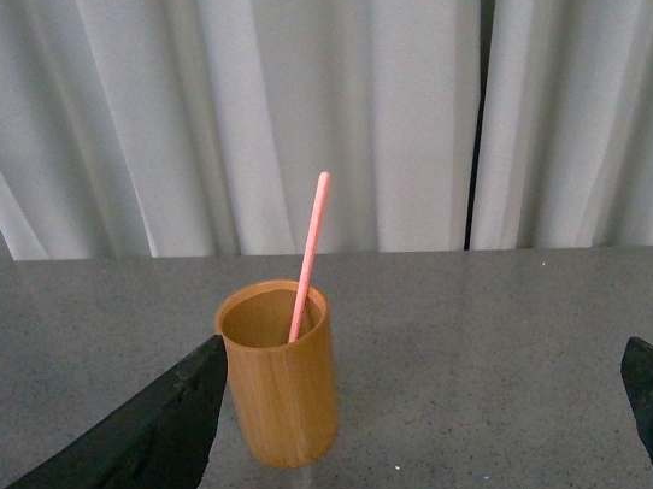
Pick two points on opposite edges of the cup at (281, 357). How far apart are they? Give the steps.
True size ≈ 14.6 cm
Opposite edges: (263, 282), (307, 463)
Size in pixels = sqrt((307 - 263)^2 + (463 - 282)^2) = 186 px
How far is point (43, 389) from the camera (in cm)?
45.2
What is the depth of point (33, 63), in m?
0.55
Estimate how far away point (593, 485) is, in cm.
36.0
